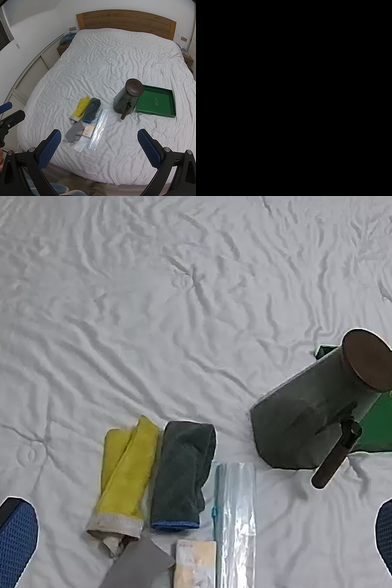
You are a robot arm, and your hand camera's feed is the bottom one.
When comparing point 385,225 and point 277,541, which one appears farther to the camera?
point 385,225

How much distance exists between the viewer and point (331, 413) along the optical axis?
1.647 feet

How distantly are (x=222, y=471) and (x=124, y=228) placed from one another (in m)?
0.673

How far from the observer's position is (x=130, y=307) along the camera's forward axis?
763 mm

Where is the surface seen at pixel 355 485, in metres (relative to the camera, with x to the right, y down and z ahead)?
(0.253, 0.149, 0.590)

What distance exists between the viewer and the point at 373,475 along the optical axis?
23.70 inches

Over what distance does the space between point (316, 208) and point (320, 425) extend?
884 millimetres

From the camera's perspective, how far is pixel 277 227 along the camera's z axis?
1021 mm

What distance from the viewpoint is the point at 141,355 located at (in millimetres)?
689

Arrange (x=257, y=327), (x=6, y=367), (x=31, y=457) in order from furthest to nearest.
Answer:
(x=257, y=327) > (x=6, y=367) > (x=31, y=457)

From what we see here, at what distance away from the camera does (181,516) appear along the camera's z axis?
492 millimetres

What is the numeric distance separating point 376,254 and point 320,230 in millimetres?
176

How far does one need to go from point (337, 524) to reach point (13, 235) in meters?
0.956

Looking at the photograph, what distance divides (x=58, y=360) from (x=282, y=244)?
0.645m

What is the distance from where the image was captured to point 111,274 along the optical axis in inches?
32.22

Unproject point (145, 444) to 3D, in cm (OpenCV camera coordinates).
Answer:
(-7.2, 7.5, 56.0)

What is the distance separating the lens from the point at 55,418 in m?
0.596

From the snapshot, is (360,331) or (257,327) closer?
(360,331)

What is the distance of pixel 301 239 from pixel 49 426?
801mm

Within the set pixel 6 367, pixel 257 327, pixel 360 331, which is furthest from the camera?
pixel 257 327

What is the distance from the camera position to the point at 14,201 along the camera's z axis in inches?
38.44

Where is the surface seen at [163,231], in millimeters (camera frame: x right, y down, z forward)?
(-80, -398, 936)

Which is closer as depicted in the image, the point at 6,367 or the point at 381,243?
the point at 6,367
